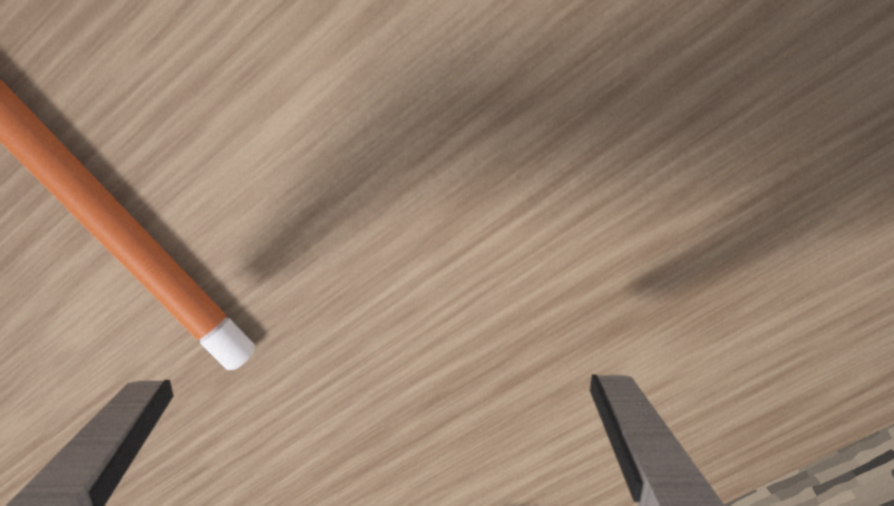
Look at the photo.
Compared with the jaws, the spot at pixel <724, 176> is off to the right.
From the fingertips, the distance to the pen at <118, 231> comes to 7cm.
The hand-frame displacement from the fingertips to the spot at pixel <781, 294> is 9cm to the right, 1cm up and 2cm forward.
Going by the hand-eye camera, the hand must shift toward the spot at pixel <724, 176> up.
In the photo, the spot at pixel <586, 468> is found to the right of the gripper.
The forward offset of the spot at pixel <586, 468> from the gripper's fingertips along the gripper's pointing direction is 2cm.
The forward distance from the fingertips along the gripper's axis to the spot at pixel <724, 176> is 2cm.
